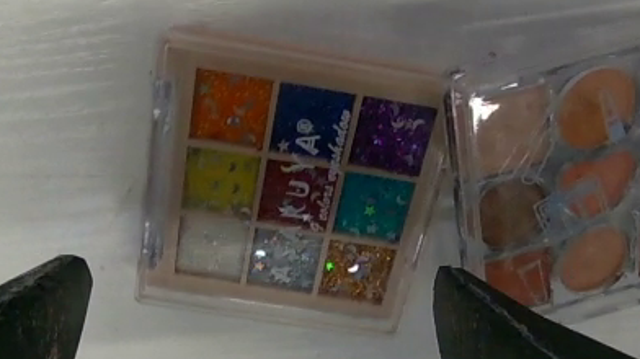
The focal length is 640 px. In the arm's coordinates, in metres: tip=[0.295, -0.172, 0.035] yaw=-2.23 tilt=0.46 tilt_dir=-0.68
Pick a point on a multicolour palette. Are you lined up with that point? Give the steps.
Multicolour palette: pixel (286, 181)
Where the gripper would land: (258, 238)
Gap right in the image ≈ 0.007 m
Gap up in the image ≈ 0.017 m
Image right, in the arm's axes = (cos(yaw), sin(yaw)) = (cos(-2.23), sin(-2.23)) = (-0.612, -0.790)
Image up, in the arm's axes = (-sin(yaw), cos(yaw)) = (0.790, -0.612)
Move = gap right × image right + gap up × image up = 0.007 × (-0.612, -0.790) + 0.017 × (0.790, -0.612) = (0.009, -0.016) m
Goal = tip + move = (0.295, -0.172) + (0.009, -0.016) = (0.304, -0.188) m
Length of the move = √(0.009² + (-0.016)²) = 0.018 m
Lined up (within 0.02 m)? 0.018 < 0.02, so yes
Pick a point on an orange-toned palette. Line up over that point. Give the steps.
Orange-toned palette: pixel (601, 181)
Where the gripper would land: (258, 238)
Gap right in the image ≈ 0.082 m
Gap up in the image ≈ 0.020 m
Image right, in the arm's axes = (cos(yaw), sin(yaw)) = (cos(-2.23), sin(-2.23)) = (-0.612, -0.790)
Image up, in the arm's axes = (-sin(yaw), cos(yaw)) = (0.790, -0.612)
Move = gap right × image right + gap up × image up = 0.082 × (-0.612, -0.790) + 0.020 × (0.790, -0.612) = (-0.034, -0.077) m
Goal = tip + move = (0.295, -0.172) + (-0.034, -0.077) = (0.261, -0.249) m
Length of the move = √((-0.034)² + (-0.077)²) = 0.084 m
Lined up to begin with (within 0.02 m)? 0.084 ≥ 0.02, so no
